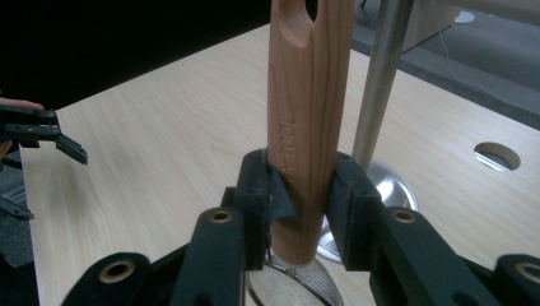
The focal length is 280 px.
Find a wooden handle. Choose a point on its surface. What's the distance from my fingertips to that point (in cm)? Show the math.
Where the fingertips would meet: pixel (291, 169), depth ≈ 11.2 cm
Wooden handle: pixel (310, 45), depth ≈ 6.9 cm
Ahead = object depth - fingertip depth = 6.9 - 11.2 = -4.3 cm
Right of the fingertips ≈ 0.1 cm
Down from the fingertips ≈ -3.3 cm
Total distance = √(ahead² + right² + down²) = √((-4.3)² + 0.1² + (-3.3)²) = 5.4 cm
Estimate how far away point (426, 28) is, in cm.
178.8
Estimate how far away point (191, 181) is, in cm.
36.3
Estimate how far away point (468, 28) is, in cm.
195.2
